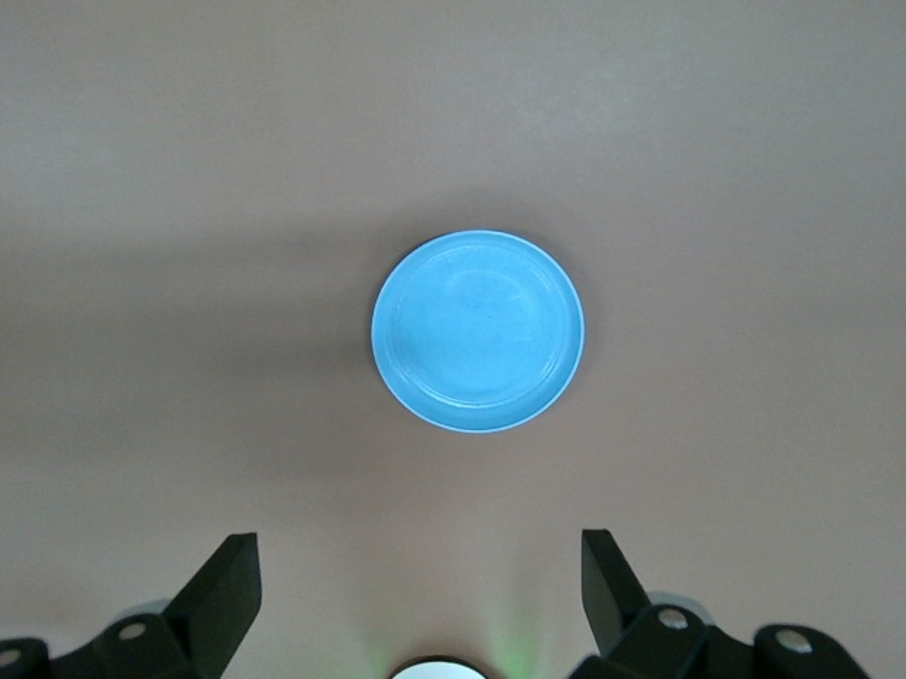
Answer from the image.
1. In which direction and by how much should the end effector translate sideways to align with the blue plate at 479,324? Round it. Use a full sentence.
The left-right offset of the blue plate at 479,324 with respect to the end effector is 0.04 m right.
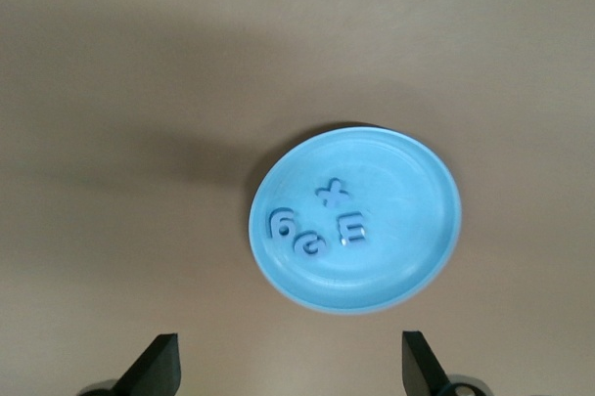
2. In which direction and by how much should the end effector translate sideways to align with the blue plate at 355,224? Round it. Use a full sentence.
The left-right offset of the blue plate at 355,224 with respect to the end effector is 0.05 m right.
